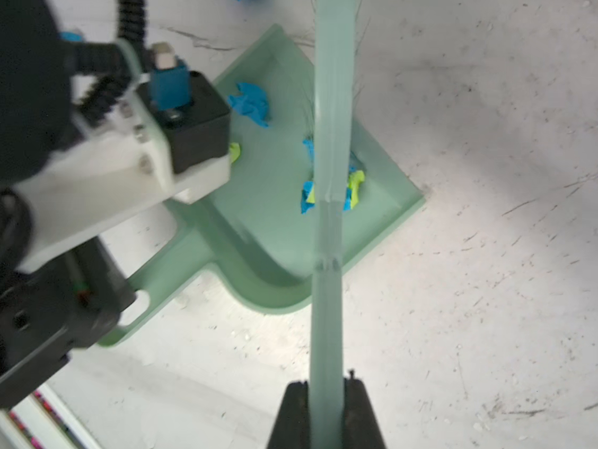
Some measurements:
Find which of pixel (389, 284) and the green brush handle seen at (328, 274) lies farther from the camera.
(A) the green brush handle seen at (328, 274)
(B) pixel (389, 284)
B
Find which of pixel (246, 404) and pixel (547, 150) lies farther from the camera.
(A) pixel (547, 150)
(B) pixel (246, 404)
B
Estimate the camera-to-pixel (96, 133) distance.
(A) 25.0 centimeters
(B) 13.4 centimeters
B
